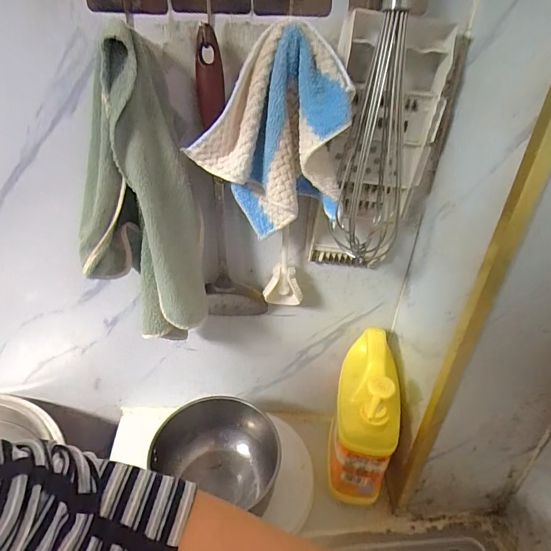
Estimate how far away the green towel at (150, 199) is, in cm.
38.8
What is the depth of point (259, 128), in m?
0.336
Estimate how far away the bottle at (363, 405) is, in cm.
51.6
